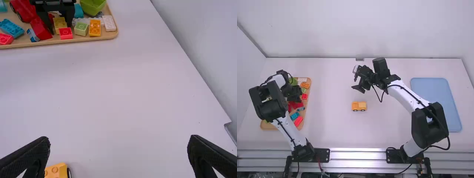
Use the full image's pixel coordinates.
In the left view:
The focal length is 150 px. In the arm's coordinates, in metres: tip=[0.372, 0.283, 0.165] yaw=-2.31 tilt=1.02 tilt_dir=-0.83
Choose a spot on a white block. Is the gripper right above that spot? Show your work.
White block: pixel (109, 22)
Spot straight below the gripper: (103, 168)
Error right in the image ≈ -0.007 m (as if seen from straight overhead; perspective puts the point's pixel right of the landing spot)
Error up in the image ≈ 0.402 m
Image right, in the arm's axes = (cos(yaw), sin(yaw)) = (cos(-2.31), sin(-2.31)) = (-0.674, -0.739)
Image up, in the arm's axes = (-sin(yaw), cos(yaw)) = (0.739, -0.674)
Move = error right × image right + error up × image up = -0.007 × (-0.674, -0.739) + 0.402 × (0.739, -0.674) = (0.302, -0.266) m
Target = tip + move = (0.372, 0.283) + (0.302, -0.266) = (0.674, 0.017) m
Length of the move = √(0.302² + (-0.266)²) = 0.402 m
Lined up (within 0.02 m)? 0.402 ≥ 0.02, so no
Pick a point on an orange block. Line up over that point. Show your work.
Orange block: pixel (95, 28)
Spot straight below the gripper: (103, 168)
Error right in the image ≈ -0.047 m
Error up in the image ≈ 0.355 m
Image right, in the arm's axes = (cos(yaw), sin(yaw)) = (cos(-2.31), sin(-2.31)) = (-0.674, -0.739)
Image up, in the arm's axes = (-sin(yaw), cos(yaw)) = (0.739, -0.674)
Move = error right × image right + error up × image up = -0.047 × (-0.674, -0.739) + 0.355 × (0.739, -0.674) = (0.294, -0.205) m
Target = tip + move = (0.372, 0.283) + (0.294, -0.205) = (0.666, 0.078) m
Length of the move = √(0.294² + (-0.205)²) = 0.358 m
Lined up before moving (within 0.02 m)? 0.358 ≥ 0.02, so no
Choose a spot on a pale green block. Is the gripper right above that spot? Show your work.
Pale green block: pixel (81, 29)
Spot straight below the gripper: (103, 168)
Error right in the image ≈ -0.087 m
Error up in the image ≈ 0.344 m
Image right, in the arm's axes = (cos(yaw), sin(yaw)) = (cos(-2.31), sin(-2.31)) = (-0.674, -0.739)
Image up, in the arm's axes = (-sin(yaw), cos(yaw)) = (0.739, -0.674)
Move = error right × image right + error up × image up = -0.087 × (-0.674, -0.739) + 0.344 × (0.739, -0.674) = (0.313, -0.168) m
Target = tip + move = (0.372, 0.283) + (0.313, -0.168) = (0.685, 0.115) m
Length of the move = √(0.313² + (-0.168)²) = 0.355 m
Lined up (within 0.02 m)? 0.355 ≥ 0.02, so no
